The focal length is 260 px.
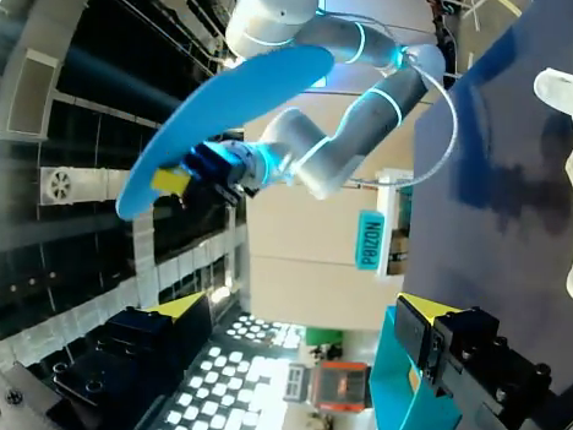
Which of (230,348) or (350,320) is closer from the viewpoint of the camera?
(350,320)

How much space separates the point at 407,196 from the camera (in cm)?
180.3

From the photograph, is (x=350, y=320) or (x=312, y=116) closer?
(x=312, y=116)

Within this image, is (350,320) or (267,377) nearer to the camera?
(350,320)

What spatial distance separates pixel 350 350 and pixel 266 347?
136.61 inches

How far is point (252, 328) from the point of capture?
808.8 cm

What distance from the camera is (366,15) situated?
71.07 inches

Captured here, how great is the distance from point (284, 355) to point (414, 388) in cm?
785.3

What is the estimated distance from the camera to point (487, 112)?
38.5cm

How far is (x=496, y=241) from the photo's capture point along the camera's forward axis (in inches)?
14.57

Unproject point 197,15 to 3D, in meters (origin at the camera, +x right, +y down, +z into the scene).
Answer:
(-2.503, -5.253, 5.101)

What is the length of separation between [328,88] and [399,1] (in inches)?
50.58

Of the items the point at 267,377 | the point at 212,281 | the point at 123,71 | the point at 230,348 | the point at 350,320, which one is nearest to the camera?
the point at 350,320

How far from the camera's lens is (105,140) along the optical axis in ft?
13.918

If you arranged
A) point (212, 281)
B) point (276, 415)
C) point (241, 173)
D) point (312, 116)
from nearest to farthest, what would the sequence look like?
point (241, 173), point (312, 116), point (276, 415), point (212, 281)

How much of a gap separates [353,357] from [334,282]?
11.726 feet

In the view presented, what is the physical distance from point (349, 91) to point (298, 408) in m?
8.120

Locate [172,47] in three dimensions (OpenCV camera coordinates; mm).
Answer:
(-2882, -4002, 4885)

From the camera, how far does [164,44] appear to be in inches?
182.56

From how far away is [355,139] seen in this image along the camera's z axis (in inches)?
19.09

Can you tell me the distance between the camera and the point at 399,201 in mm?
1831

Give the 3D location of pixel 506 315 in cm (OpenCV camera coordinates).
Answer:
(37.3, 18.3, 30.1)

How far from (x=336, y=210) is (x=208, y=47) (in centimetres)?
649.5
